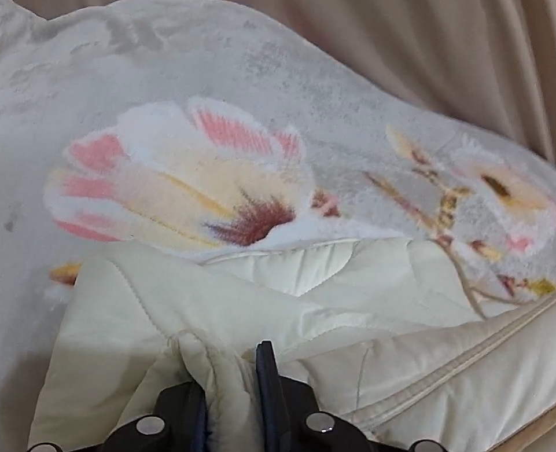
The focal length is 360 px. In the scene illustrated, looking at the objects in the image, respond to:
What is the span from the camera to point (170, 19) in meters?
0.296

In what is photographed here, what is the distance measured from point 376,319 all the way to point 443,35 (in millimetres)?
350

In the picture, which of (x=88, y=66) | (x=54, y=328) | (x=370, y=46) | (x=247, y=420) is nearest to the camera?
(x=247, y=420)

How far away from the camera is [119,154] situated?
0.680ft

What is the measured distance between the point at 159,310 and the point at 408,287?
13.5 cm

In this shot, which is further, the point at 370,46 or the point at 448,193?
the point at 370,46

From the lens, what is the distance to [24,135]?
196 millimetres

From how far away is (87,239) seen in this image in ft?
0.528

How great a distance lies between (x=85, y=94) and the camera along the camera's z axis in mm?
234

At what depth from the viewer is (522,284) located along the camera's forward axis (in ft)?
0.794

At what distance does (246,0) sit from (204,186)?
0.267 m

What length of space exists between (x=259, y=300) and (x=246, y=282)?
0.012 m

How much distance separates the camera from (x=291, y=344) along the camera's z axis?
13.8 centimetres

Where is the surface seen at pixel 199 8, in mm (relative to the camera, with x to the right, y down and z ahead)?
(-72, -226, 311)

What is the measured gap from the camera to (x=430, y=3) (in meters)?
0.313

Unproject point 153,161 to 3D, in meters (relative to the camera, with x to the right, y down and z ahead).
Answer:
(-0.077, -0.042, 0.213)

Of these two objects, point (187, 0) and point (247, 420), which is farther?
point (187, 0)

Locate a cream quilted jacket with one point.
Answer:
(497, 381)
